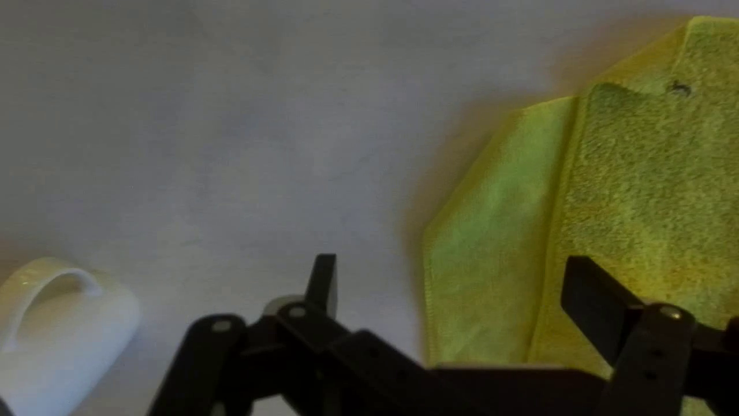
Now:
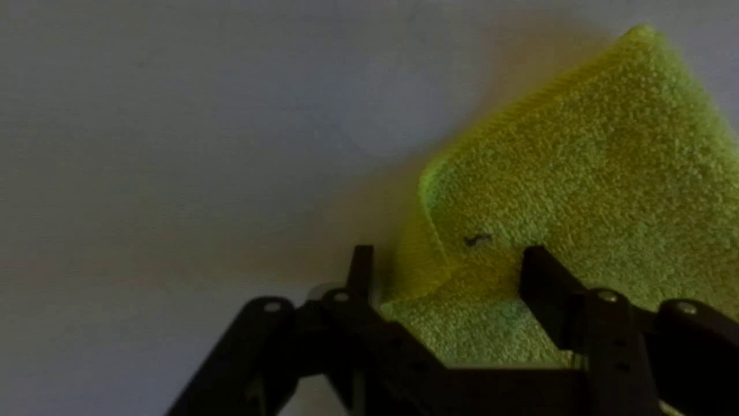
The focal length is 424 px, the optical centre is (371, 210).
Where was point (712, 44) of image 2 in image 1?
out of view
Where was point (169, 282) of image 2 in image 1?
[95, 108]
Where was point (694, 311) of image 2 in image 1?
on the gripper
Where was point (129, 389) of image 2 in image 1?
[75, 177]
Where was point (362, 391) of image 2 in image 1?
on the gripper
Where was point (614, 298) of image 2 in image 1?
on the gripper
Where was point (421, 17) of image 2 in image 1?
out of view
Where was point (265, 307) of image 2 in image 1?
on the gripper
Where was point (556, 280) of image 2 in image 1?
on the gripper
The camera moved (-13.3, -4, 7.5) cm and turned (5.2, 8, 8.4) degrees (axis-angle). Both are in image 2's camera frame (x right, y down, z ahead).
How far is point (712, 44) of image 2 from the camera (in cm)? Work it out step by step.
In image 1: out of view, so can't triangulate
Depth by eye ≈ 15.1 cm
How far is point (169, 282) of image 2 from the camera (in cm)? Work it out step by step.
In image 1: (95, 108)
Lens distortion: small
Without the rotation = (95, 108) rotated by (-5.2, -8, -8.4) degrees = (-4, 188)
Parallax in x = -4 - 169 = -173 px
Pixels from centre = -4 - 371 = -375 px
Depth = (focal length * move right - pixels from centre * move ahead) / parallax = (424 * (-13.3) - (-375) * 7.5) / (-173) = (-5639.2 - (-2812.5)) / (-173) = -2826.7 / (-173) = 16.3 cm
